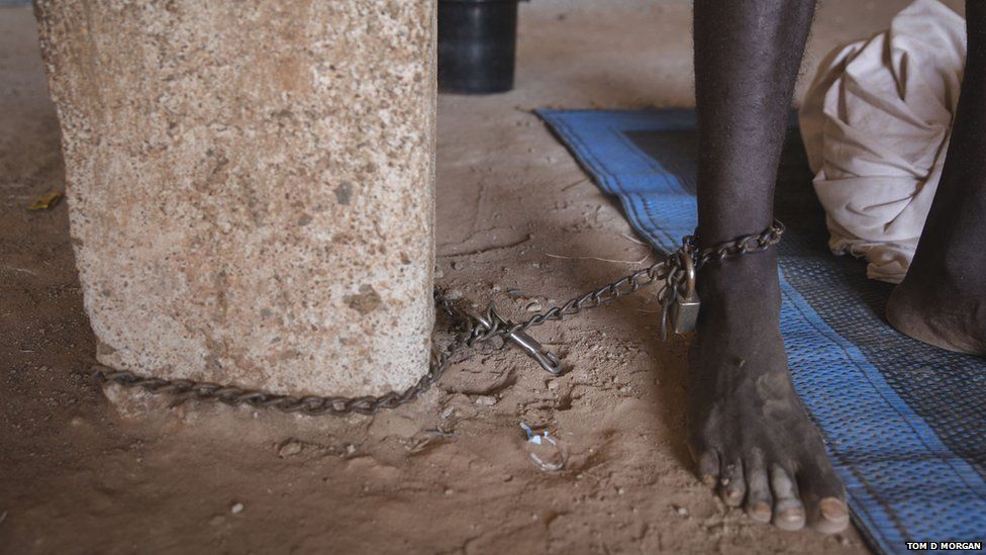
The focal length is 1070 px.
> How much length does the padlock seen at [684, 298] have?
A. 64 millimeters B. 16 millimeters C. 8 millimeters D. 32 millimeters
A. 64 millimeters
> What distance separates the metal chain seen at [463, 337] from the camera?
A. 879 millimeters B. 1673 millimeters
A. 879 millimeters
